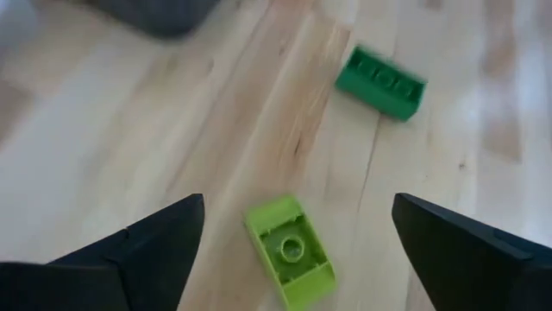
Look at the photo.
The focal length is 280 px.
Q1. Camera distance of the surface at <21, 212>? Tell me briefly.
A1. Depth: 15.4 cm.

Q2. Depth estimate for the surface at <203, 104>, please. Answer in a sentence.
A2. It's roughly 20.3 cm from the lens.

Q3. From this vantage point, how far off is the surface at <476, 123>? Tell me briefly.
A3. Approximately 24.9 cm.

Q4. So which is further, the surface at <337, 267> or the surface at <432, 212>? Tell me briefly.
A4. the surface at <337, 267>

Q5. Tell me the distance from the camera to the surface at <443, 179>. Tell me briefly.
A5. 21.8 cm.

Q6. Depth of the surface at <474, 252> from the viewer? Tell me briefly.
A6. Approximately 6.9 cm.

Q7. What distance is there between the surface at <203, 104> and the surface at <476, 123>? Answer in a sentence.
A7. The distance is about 23.8 cm.

